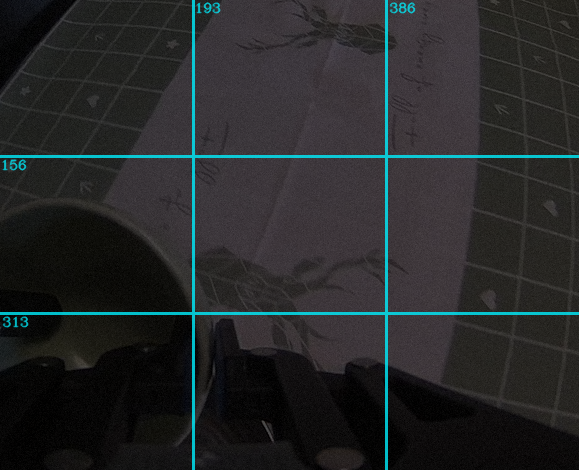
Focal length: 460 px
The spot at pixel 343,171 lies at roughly 14.9 inches from the camera.
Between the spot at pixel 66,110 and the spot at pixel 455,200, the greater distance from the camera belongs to the spot at pixel 66,110.
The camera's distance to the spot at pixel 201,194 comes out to 14.7 inches.
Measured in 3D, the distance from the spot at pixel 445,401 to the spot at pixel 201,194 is 12.6 inches.
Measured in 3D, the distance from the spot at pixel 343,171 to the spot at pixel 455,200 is 3.8 inches.
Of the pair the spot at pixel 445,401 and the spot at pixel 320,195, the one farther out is the spot at pixel 320,195.
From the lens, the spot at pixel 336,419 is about 2.8 inches away.
